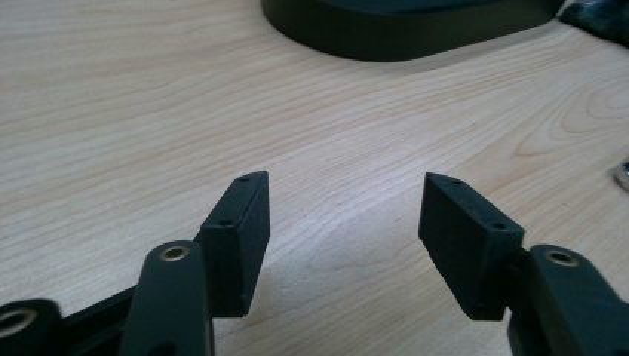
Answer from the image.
(1) Give me the depth of the surface at column 537, row 135. Answer in a sentence.
Solution: It's about 18.2 centimetres away.
(2) Quick one: how much further out is the surface at column 597, row 111 than the surface at column 83, row 156? Tell me briefly.
Solution: Approximately 6.0 centimetres.
(3) Estimate depth: the surface at column 211, row 106. Tell me briefly.
Solution: About 17.0 centimetres from the camera.
(4) checking depth order, the surface at column 203, row 175 or the surface at column 417, row 79 nearer the camera? Answer in a sentence.
Solution: It looks like the surface at column 203, row 175 is nearer.
(5) I want to know how far the surface at column 606, row 51 is from the camera. Tell me briefly.
Solution: Around 25.5 centimetres.
(6) The surface at column 83, row 156 to the surface at column 203, row 175, how far? Tell me briefly.
Solution: Best guess: 5.4 centimetres.
